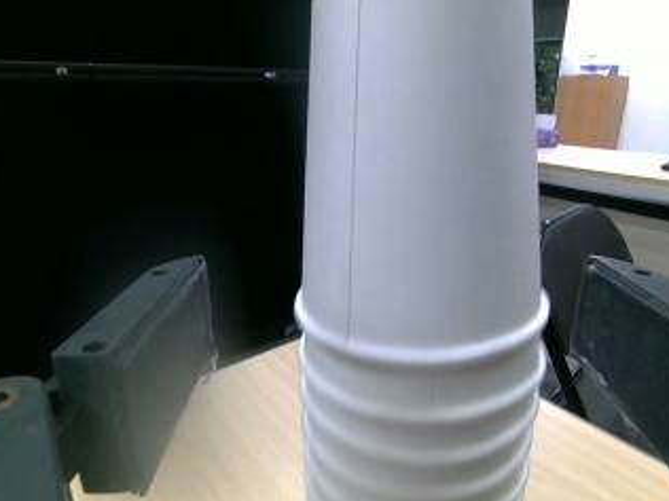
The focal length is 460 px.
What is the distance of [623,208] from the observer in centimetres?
108.4

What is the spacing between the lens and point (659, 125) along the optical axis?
11.745 feet

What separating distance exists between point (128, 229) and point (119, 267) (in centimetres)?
10.5

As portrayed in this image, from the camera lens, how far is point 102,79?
1.09m

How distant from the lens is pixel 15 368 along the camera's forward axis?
114.6 centimetres

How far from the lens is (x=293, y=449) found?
47.0 cm

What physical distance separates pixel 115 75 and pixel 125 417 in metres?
1.23

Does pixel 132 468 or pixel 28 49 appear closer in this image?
pixel 132 468

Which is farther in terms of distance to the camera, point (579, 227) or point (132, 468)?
point (579, 227)

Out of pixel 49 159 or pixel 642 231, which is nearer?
pixel 49 159

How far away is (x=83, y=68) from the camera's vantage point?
41.97 inches

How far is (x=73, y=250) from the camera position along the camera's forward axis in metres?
1.16

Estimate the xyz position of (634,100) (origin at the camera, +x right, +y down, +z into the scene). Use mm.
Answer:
(2503, -1256, 3727)

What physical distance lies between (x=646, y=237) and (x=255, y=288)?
4.048ft

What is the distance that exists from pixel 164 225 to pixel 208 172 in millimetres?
191

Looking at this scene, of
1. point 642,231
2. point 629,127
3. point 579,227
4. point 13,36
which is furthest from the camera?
point 629,127

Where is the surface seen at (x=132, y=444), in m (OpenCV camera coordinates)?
(-0.031, 0.030, 0.071)

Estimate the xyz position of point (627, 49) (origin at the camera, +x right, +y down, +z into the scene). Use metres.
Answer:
(2.442, -1.675, 3.715)

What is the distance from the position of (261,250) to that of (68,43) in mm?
729

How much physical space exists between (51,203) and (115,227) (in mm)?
151

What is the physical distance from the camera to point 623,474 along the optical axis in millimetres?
424

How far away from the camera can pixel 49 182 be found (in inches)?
43.12

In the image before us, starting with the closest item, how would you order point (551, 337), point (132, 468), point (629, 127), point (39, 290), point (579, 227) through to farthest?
point (132, 468) < point (551, 337) < point (579, 227) < point (39, 290) < point (629, 127)
